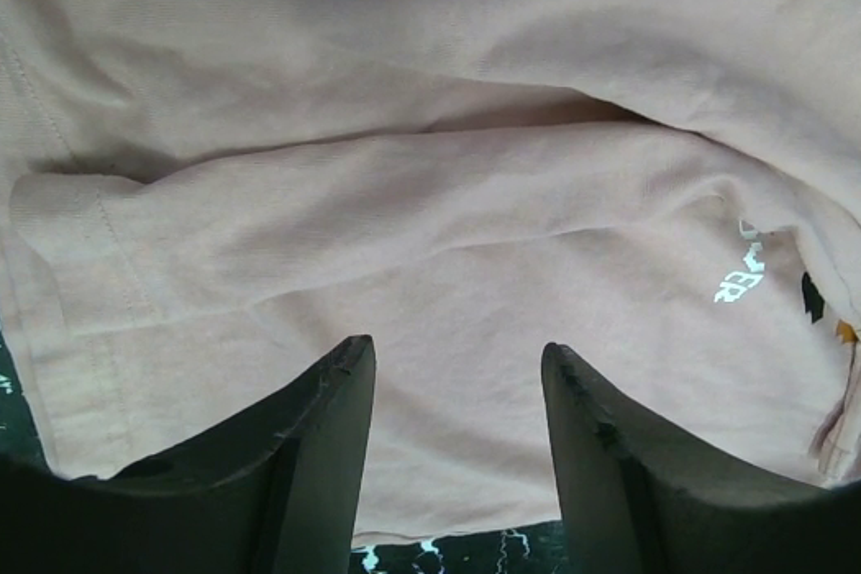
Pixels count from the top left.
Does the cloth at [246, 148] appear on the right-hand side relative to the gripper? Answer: No
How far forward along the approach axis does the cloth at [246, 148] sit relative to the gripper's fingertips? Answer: 2.8 inches
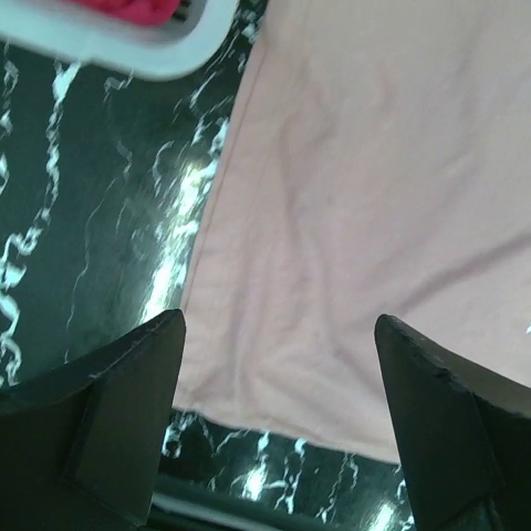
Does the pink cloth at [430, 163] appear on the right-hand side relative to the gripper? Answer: Yes
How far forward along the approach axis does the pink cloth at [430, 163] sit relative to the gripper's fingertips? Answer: 7.3 inches
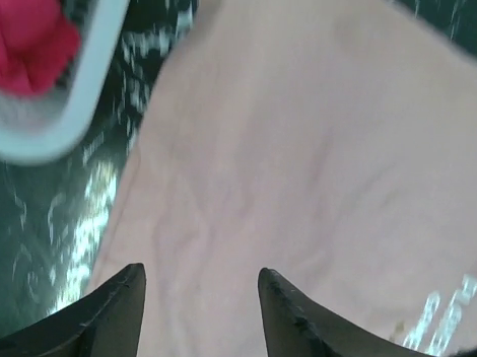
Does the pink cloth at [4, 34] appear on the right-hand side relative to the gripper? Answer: No
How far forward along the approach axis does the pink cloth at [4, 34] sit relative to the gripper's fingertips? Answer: 6.4 inches
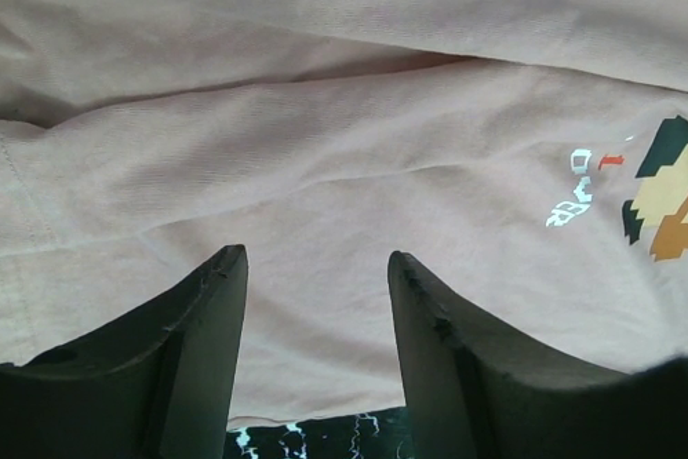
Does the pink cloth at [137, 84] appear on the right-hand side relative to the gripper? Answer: No
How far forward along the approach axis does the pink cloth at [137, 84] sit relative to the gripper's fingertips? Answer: 2.3 inches
